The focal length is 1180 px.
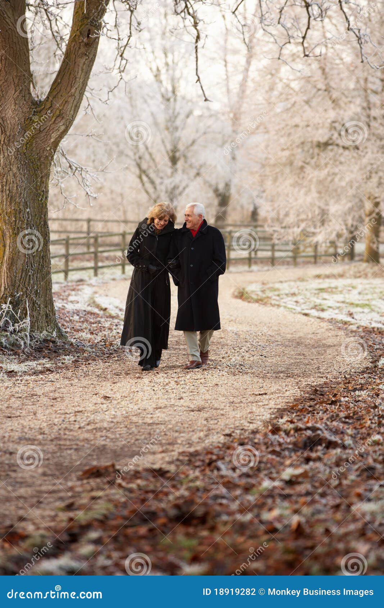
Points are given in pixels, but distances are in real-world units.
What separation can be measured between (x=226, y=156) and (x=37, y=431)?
44990 millimetres

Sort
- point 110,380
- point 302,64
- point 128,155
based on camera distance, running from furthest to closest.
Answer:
point 128,155
point 302,64
point 110,380

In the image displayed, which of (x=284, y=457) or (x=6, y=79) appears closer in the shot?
(x=284, y=457)

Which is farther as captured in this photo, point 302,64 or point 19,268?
point 302,64

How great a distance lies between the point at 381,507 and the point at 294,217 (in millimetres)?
33450

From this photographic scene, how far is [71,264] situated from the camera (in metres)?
40.9

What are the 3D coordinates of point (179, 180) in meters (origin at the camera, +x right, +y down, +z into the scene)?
(-0.55, -5.26, 50.19)

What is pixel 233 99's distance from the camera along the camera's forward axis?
2045 inches

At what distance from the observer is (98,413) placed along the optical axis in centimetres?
1044

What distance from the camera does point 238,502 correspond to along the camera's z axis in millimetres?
6937

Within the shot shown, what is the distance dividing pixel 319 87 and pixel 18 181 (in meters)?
23.3

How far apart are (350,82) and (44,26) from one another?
60.5ft

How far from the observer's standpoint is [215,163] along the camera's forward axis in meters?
52.6

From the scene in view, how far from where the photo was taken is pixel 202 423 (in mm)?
9797

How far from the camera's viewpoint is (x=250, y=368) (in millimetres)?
14180

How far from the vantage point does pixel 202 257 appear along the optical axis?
46.5 feet

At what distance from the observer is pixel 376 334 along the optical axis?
19.5m

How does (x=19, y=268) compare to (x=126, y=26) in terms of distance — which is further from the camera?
(x=126, y=26)

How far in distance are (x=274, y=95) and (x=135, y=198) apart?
1716cm

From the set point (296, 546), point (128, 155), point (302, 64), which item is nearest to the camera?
point (296, 546)

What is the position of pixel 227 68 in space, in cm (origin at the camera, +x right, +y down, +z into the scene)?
(150, -993, 4950)

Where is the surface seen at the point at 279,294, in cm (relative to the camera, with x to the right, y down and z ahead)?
(226, -24, 3039)

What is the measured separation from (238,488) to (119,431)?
90.6 inches
